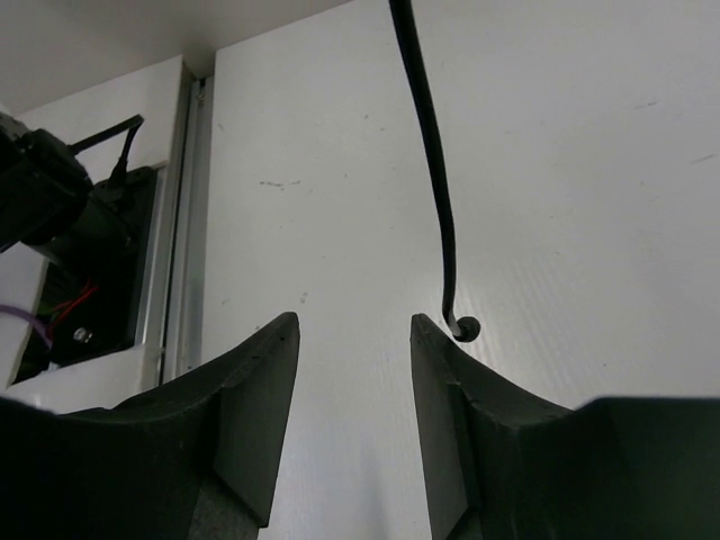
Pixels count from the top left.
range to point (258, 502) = 99 millimeters
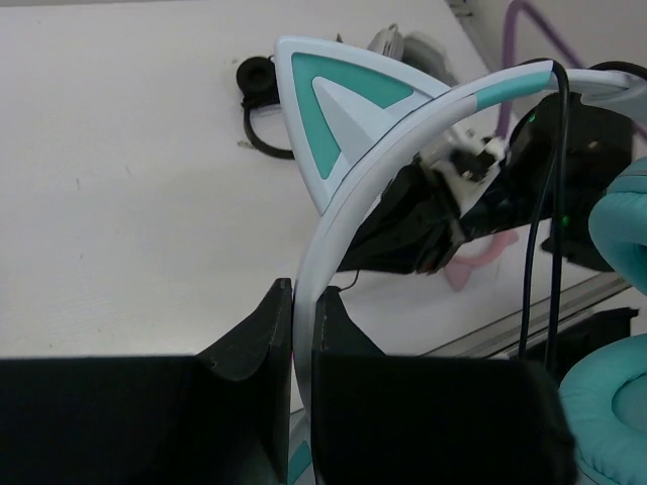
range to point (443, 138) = 263 millimeters
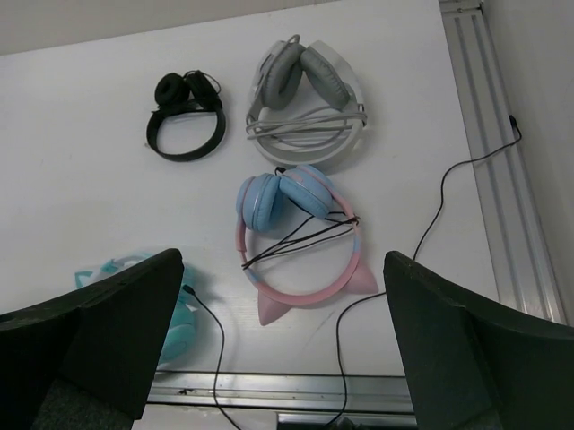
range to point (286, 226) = 546 millimeters
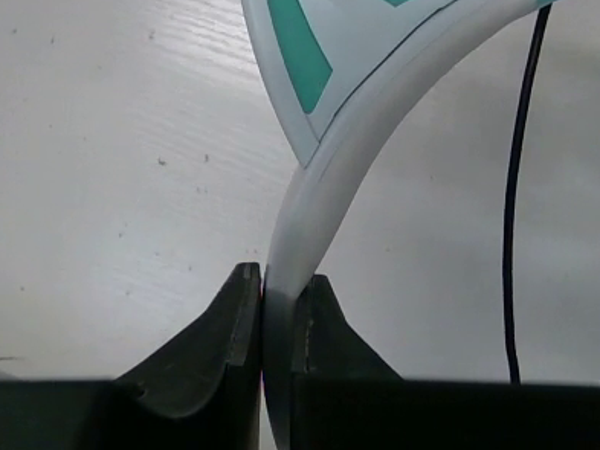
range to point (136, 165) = 336 millimeters
